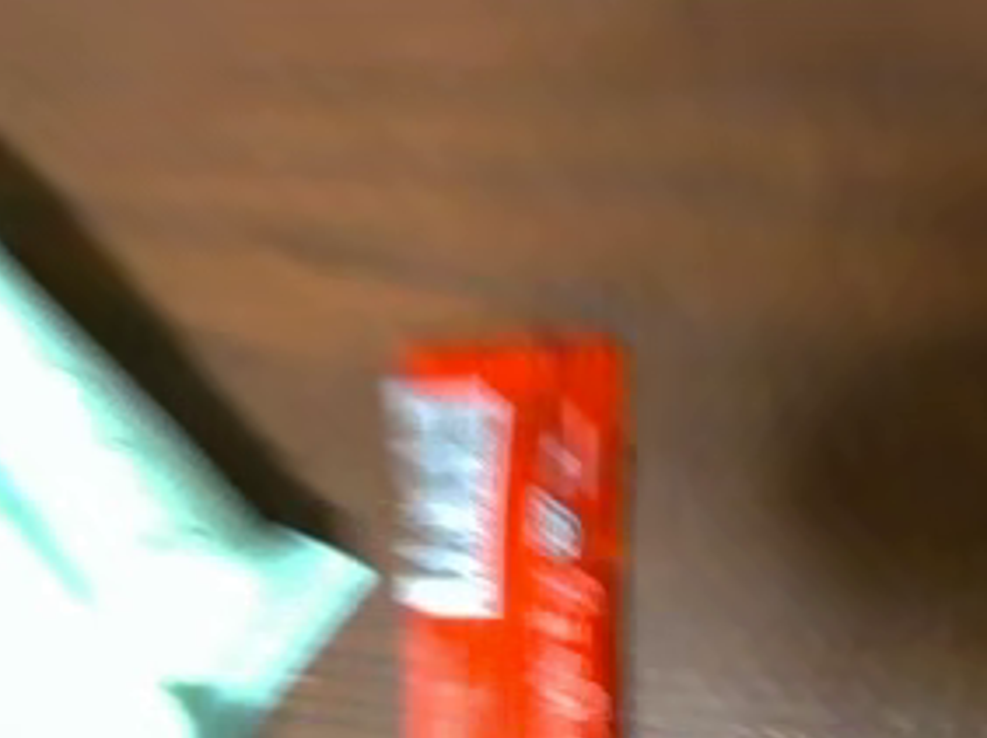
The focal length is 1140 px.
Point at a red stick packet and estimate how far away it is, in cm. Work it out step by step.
Position in the image: (512, 435)
Edge pixels: (408, 715), (618, 707)
Size in pixels = √((618 − 408)² + (715 − 707)²) = 210 px
Physical size ≈ 3.4 cm
Depth = focal length × physical size ÷ size in pixels = 1140 × 3.4 ÷ 210 = 18.5 cm
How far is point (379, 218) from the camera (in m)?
0.189
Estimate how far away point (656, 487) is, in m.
0.167
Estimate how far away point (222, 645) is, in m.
0.176
